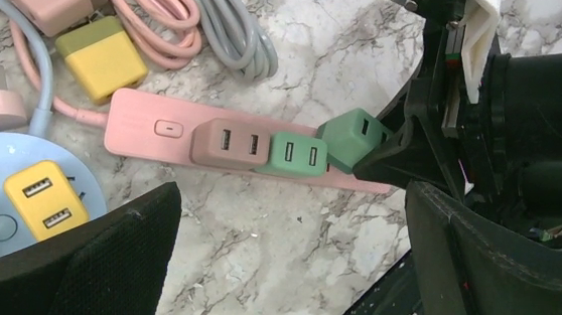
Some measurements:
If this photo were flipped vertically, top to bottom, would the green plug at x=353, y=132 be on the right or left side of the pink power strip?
right
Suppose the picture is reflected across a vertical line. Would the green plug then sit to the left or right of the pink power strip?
left
